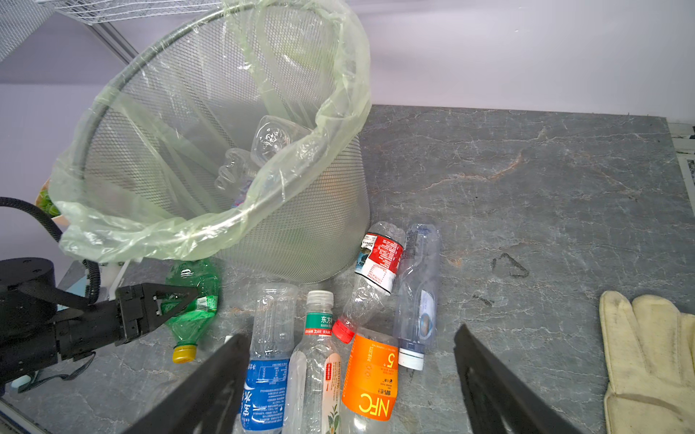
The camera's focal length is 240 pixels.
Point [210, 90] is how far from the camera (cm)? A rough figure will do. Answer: It's about 31 cm away.
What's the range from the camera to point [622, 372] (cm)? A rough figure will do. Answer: It's roughly 29 cm from the lens.
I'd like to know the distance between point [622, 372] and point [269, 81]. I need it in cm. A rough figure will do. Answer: 55 cm or so.
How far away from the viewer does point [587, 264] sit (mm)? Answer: Estimated at 348 mm.
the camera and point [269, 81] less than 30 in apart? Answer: Yes
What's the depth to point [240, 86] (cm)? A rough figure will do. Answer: It's about 33 cm away.
